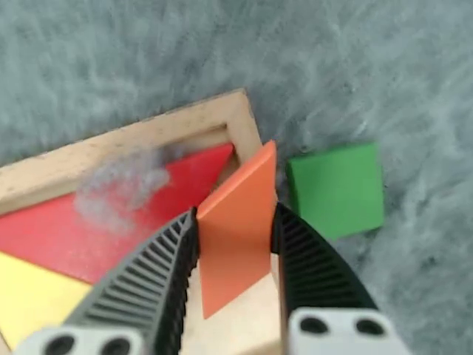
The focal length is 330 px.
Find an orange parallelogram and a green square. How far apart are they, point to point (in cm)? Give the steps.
Orange parallelogram: pixel (224, 233), depth ≈ 11.7 cm
Green square: pixel (335, 185), depth ≈ 12.4 cm
Difference across the image ≈ 4.4 cm
Depth difference = 12.4 - 11.7 = 0.7 cm
Distance = √(difference across the image² + depth difference²) = √(4.4² + 0.7²) = 4.5 cm
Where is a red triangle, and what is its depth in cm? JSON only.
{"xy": [46, 234], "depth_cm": 11.5}
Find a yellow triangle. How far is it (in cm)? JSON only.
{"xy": [38, 297], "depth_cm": 11.9}
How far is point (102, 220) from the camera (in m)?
0.115
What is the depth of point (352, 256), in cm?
13.2
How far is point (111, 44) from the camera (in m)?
0.112
